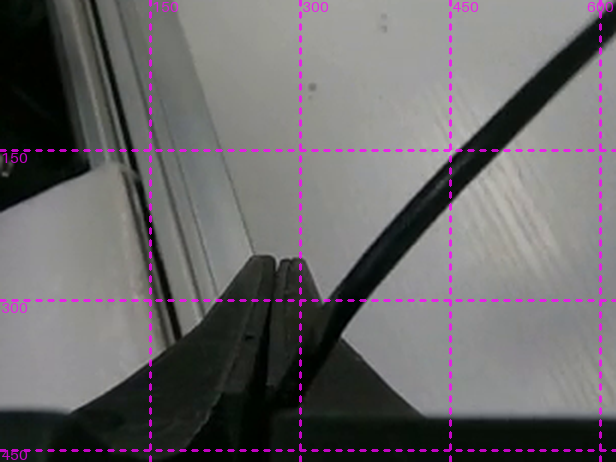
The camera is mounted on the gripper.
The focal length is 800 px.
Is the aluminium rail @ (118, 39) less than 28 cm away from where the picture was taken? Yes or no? no
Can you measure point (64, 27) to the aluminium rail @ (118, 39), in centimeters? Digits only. 2.7
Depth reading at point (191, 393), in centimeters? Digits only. 8.4
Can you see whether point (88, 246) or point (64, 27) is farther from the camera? point (64, 27)
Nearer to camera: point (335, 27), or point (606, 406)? point (606, 406)
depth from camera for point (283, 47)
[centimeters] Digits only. 33.7
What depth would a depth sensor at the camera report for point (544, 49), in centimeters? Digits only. 30.0
